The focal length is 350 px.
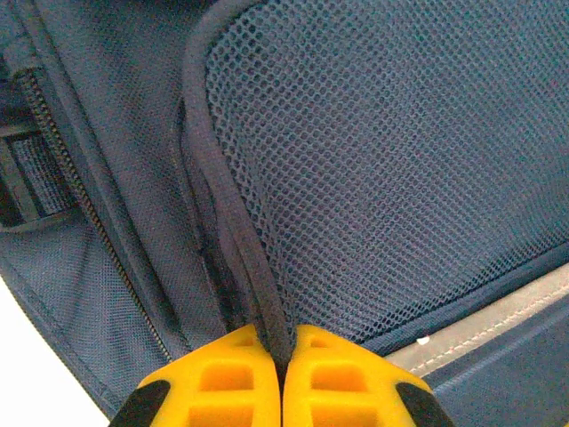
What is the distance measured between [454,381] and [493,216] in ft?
0.18

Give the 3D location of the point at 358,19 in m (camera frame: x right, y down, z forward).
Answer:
(0.019, -0.046, 0.080)

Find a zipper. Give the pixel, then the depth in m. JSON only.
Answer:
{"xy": [89, 209], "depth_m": 0.104}

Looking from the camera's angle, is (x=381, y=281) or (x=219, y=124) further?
(x=381, y=281)

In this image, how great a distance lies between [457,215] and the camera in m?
0.11

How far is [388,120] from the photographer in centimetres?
9.2

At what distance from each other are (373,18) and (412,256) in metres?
0.07

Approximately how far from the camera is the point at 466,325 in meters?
0.12

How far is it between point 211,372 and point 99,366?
7.4 centimetres

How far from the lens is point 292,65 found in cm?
7.8

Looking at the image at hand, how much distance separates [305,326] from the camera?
3.48 inches

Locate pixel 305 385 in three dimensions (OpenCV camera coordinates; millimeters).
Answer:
(5, 31, 63)

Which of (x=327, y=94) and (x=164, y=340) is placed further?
(x=164, y=340)

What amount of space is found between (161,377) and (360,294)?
60 mm

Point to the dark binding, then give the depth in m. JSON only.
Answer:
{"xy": [233, 222], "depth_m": 0.073}

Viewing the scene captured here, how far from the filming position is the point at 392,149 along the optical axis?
95mm

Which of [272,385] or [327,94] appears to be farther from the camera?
[327,94]

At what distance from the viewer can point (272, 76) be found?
77 millimetres

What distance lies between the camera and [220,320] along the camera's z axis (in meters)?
0.11
